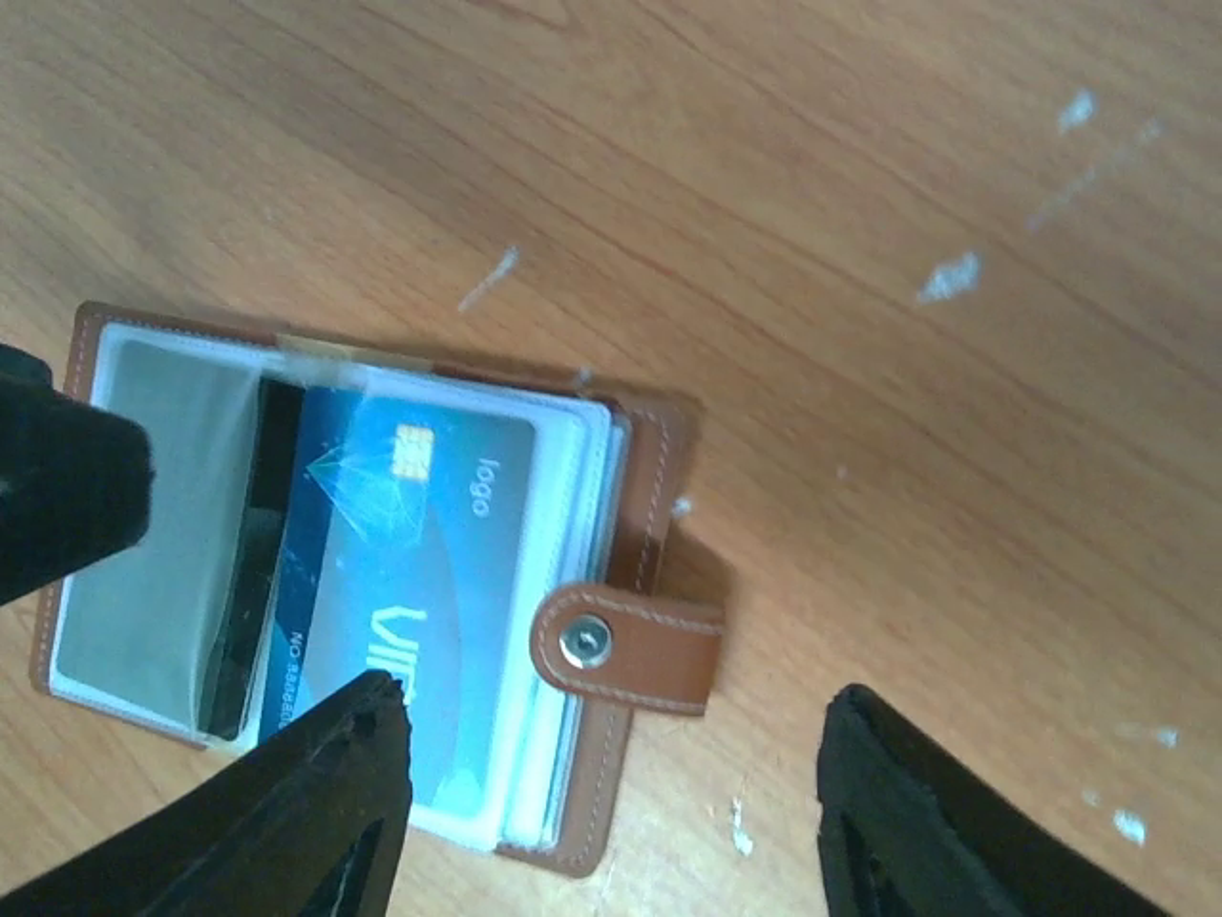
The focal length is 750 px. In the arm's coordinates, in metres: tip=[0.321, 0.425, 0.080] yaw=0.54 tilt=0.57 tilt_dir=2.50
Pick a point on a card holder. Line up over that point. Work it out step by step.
Card holder: pixel (659, 644)
Spot straight below the gripper: (685, 632)
Error right in the picture ≈ -0.005 m
Error up in the picture ≈ -0.002 m
Picture right, in the arm's axes = (cos(yaw), sin(yaw)) = (cos(0.54), sin(0.54)) = (0.858, 0.514)
Picture up, in the arm's axes = (-sin(yaw), cos(yaw)) = (-0.514, 0.858)
Move = error right × picture right + error up × picture up = -0.005 × (0.858, 0.514) + (-0.002) × (-0.514, 0.858) = (-0.003, -0.004) m
Goal = tip + move = (0.321, 0.425) + (-0.003, -0.004) = (0.318, 0.421) m
Length of the move = √((-0.003)² + (-0.004)²) = 0.005 m
Lined up before moving (within 0.02 m)? 0.005 < 0.02, so yes
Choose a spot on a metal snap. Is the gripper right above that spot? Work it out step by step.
Metal snap: pixel (587, 635)
Spot straight below the gripper: (685, 632)
Error right in the picture ≈ -0.017 m
Error up in the picture ≈ 0.000 m
Picture right, in the arm's axes = (cos(yaw), sin(yaw)) = (cos(0.54), sin(0.54)) = (0.858, 0.514)
Picture up, in the arm's axes = (-sin(yaw), cos(yaw)) = (-0.514, 0.858)
Move = error right × picture right + error up × picture up = -0.017 × (0.858, 0.514) + 0.000 × (-0.514, 0.858) = (-0.015, -0.009) m
Goal = tip + move = (0.321, 0.425) + (-0.015, -0.009) = (0.306, 0.416) m
Length of the move = √((-0.015)² + (-0.009)²) = 0.017 m
Lined up (within 0.02 m)? 0.017 < 0.02, so yes
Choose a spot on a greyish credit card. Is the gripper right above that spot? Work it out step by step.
Greyish credit card: pixel (409, 491)
Spot straight below the gripper: (685, 632)
Error right in the picture ≈ -0.058 m
Error up in the picture ≈ 0.027 m
Picture right, in the arm's axes = (cos(yaw), sin(yaw)) = (cos(0.54), sin(0.54)) = (0.858, 0.514)
Picture up, in the arm's axes = (-sin(yaw), cos(yaw)) = (-0.514, 0.858)
Move = error right × picture right + error up × picture up = -0.058 × (0.858, 0.514) + 0.027 × (-0.514, 0.858) = (-0.064, -0.007) m
Goal = tip + move = (0.321, 0.425) + (-0.064, -0.007) = (0.257, 0.418) m
Length of the move = √((-0.064)² + (-0.007)²) = 0.064 m
Lined up (within 0.02 m)? 0.064 ≥ 0.02, so no
